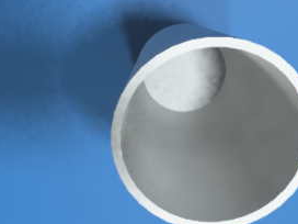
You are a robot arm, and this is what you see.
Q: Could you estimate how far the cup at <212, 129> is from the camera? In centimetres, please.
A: 25.2 centimetres.
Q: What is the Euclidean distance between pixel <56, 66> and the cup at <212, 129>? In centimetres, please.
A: 8.3 centimetres.
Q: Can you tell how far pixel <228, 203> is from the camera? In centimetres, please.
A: 19.8 centimetres.
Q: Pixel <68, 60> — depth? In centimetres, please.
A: 27.2 centimetres.
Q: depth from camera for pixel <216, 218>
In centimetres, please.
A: 19.0 centimetres.
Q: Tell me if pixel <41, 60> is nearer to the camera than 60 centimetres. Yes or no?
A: Yes.
